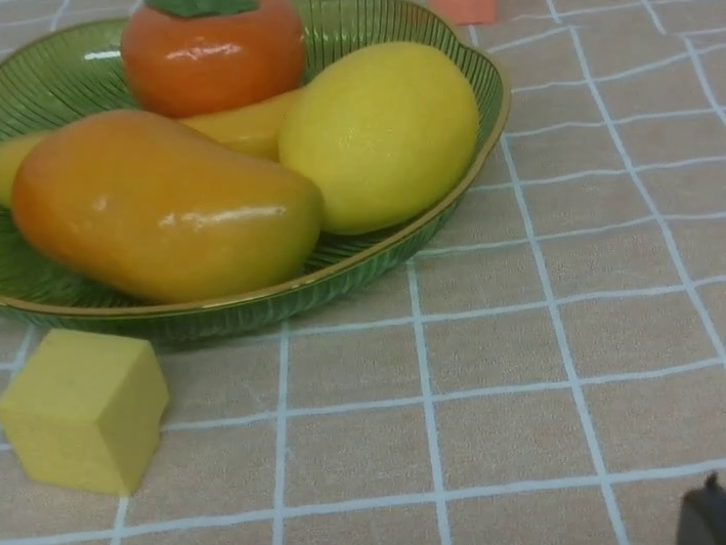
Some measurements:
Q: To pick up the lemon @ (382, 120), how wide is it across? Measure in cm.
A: around 6.9 centimetres
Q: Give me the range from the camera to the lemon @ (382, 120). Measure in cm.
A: around 32.5 centimetres
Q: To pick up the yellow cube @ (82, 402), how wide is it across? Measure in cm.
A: around 4.7 centimetres
